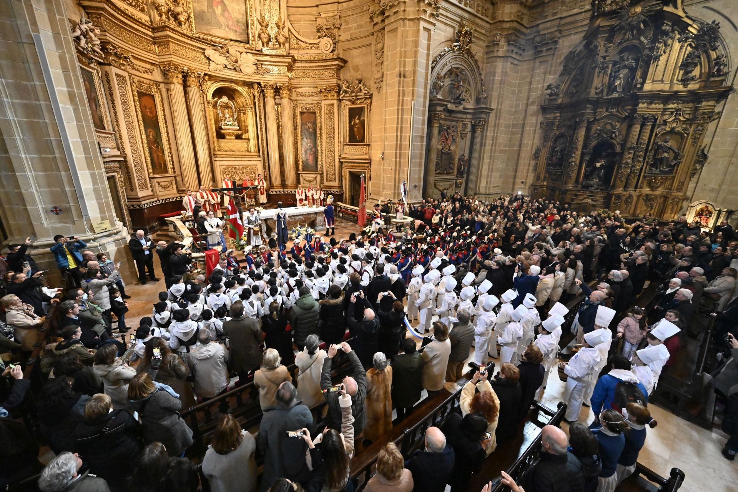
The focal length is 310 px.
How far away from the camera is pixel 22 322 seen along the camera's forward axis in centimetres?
395

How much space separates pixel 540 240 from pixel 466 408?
24.6 ft

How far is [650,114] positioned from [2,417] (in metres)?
20.0

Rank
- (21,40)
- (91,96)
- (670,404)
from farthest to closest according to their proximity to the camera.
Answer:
(91,96) > (21,40) > (670,404)

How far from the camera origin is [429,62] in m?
13.1

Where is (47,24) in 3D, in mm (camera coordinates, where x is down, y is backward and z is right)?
(-4369, -6043, -6351)

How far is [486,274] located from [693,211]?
1220 cm

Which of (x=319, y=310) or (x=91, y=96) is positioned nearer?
(x=319, y=310)

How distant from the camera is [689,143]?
12.6 metres

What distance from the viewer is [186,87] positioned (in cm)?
1304

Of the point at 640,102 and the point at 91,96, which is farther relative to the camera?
the point at 640,102

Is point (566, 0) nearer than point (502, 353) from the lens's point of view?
No

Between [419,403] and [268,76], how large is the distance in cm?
1594

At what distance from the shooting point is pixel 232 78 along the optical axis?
1424 centimetres

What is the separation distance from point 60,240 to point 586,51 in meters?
20.8

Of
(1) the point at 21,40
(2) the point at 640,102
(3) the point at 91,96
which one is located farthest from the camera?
(2) the point at 640,102

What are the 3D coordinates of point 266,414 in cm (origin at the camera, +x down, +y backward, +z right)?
(145, -263, -88)

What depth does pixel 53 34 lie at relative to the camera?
20.2ft

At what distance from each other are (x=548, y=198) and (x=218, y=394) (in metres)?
18.0

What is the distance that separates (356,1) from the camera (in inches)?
552

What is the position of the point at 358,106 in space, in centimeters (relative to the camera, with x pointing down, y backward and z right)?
(-682, -1497, -54)

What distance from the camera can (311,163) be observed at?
1664 centimetres

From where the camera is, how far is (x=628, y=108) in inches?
539
